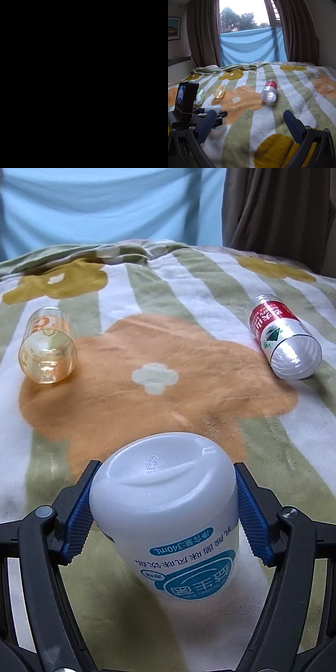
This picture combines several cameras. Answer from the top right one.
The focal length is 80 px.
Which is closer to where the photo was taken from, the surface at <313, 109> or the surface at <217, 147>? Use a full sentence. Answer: Looking at the surface at <313, 109> and the surface at <217, 147>, the camera sits closer to the surface at <217, 147>.
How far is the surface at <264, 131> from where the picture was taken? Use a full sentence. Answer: The camera is separated from the surface at <264, 131> by 0.176 meters.
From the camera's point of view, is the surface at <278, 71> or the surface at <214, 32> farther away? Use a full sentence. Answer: Of the surface at <214, 32> and the surface at <278, 71>, the more remote from the camera is the surface at <214, 32>.
